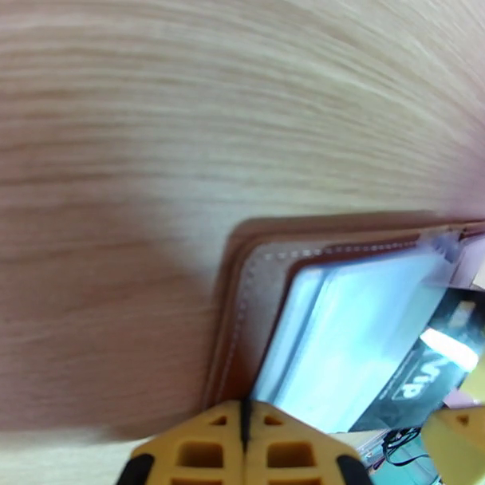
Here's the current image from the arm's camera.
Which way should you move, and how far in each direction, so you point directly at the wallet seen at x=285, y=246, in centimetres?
right: 0.7, up: 5.4

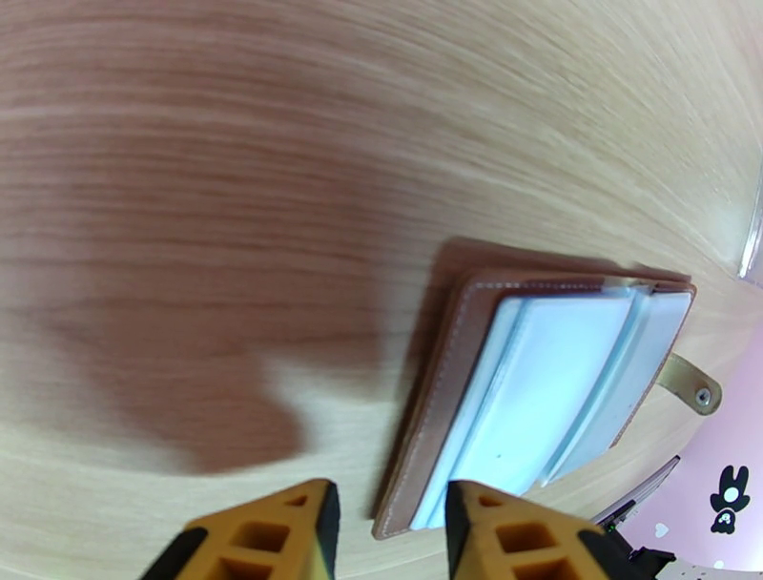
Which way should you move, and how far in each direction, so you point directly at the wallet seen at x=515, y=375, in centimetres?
right: 3.2, up: 2.0

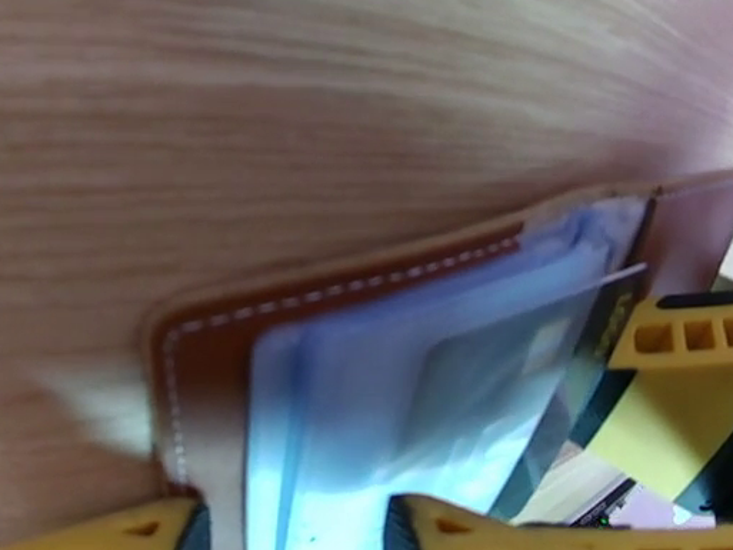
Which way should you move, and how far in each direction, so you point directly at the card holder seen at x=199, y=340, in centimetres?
left: 1.2, up: 4.0

